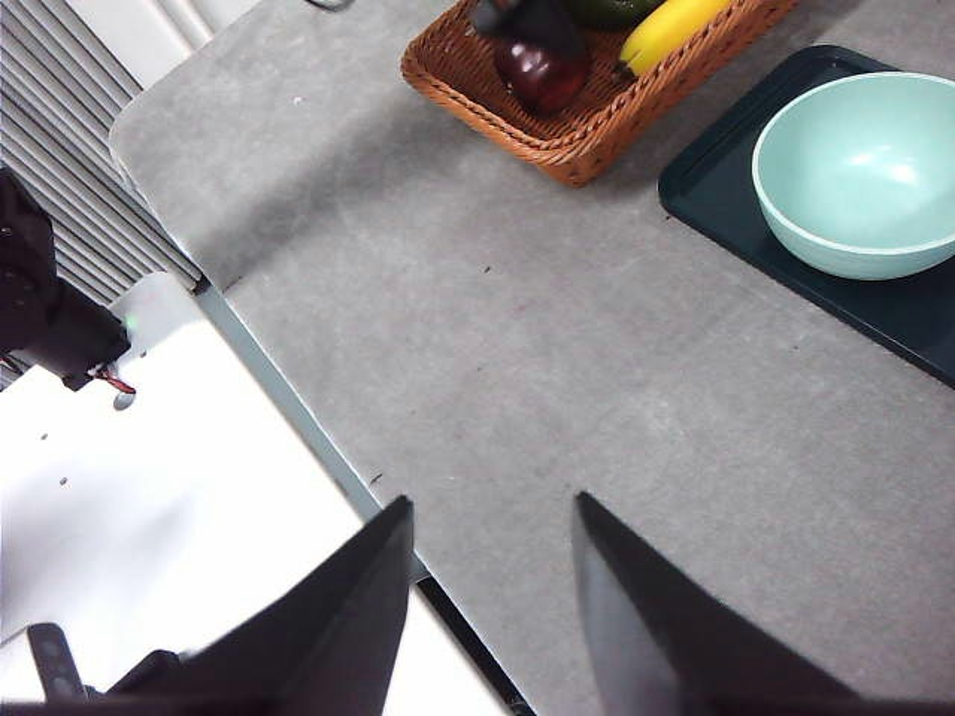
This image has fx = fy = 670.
nearest to the jaws — the black tray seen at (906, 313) or the teal bowl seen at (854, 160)?
black tray
